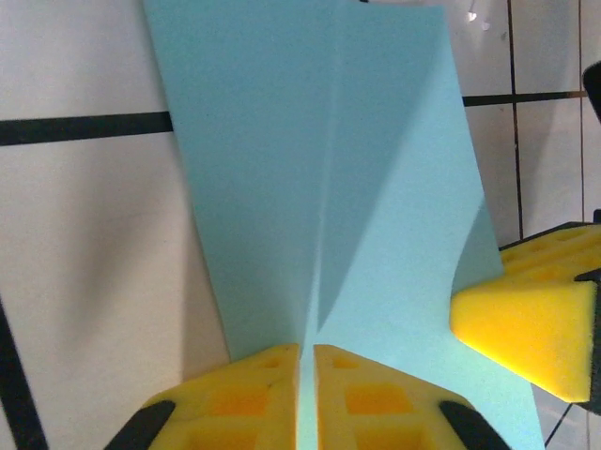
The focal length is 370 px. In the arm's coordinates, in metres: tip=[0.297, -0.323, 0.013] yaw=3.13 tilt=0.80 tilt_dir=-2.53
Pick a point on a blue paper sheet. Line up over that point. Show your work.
Blue paper sheet: at (317, 114)
Spot straight below the gripper: (294, 357)
Error right in the picture: about 0.006 m
Error up in the picture: about 0.063 m
Picture right, in the arm's axes = (cos(yaw), sin(yaw)) = (cos(3.13), sin(3.13)) = (-1.000, 0.012)
Picture up, in the arm's axes = (-sin(yaw), cos(yaw)) = (-0.012, -1.000)
Move = error right * picture right + error up * picture up = 0.006 * (-1.000, 0.012) + 0.063 * (-0.012, -1.000) = (-0.007, -0.063) m
New position = tip + move = (0.297, -0.323) + (-0.007, -0.063) = (0.290, -0.386) m
Distance to move = sqrt((-0.007)^2 + (-0.063)^2) = 0.063 m
Lined up before moving (within 0.02 m)? 0.063 >= 0.02, so no
